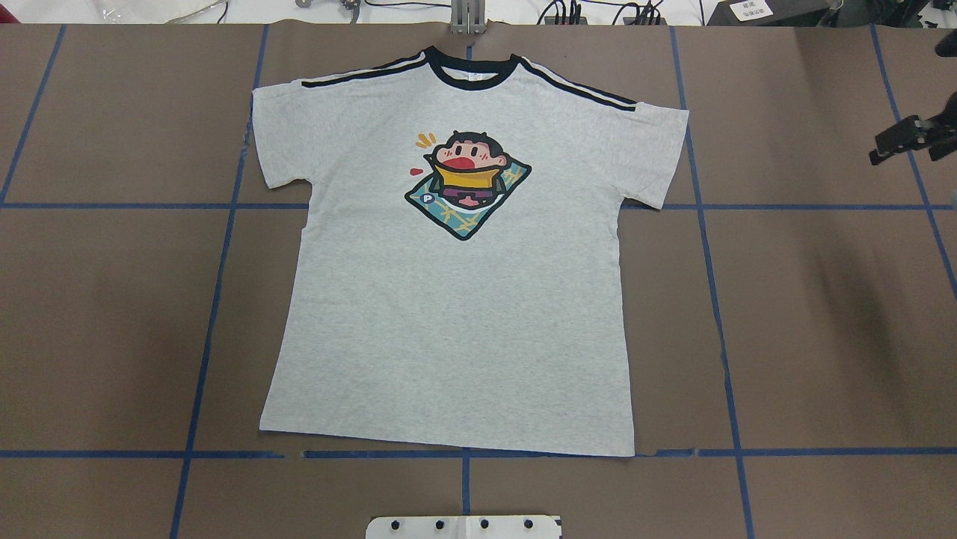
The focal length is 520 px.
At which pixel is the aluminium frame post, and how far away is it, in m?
(467, 16), 0.987 m
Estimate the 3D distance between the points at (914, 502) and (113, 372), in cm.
118.6
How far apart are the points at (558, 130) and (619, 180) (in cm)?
14.5
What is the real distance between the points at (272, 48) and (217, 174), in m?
0.282
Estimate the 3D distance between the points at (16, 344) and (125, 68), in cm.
53.0
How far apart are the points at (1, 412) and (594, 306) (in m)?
0.897
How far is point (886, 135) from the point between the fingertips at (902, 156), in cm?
9.2
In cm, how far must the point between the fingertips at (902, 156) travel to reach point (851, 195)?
15.0
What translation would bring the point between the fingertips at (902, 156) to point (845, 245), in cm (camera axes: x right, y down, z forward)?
-0.3, 12.4, 11.6
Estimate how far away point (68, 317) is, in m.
0.822
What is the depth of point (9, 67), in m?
0.983
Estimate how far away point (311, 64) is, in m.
1.005
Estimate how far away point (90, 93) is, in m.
0.977
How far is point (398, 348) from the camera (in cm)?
80.9
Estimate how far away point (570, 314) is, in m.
0.830
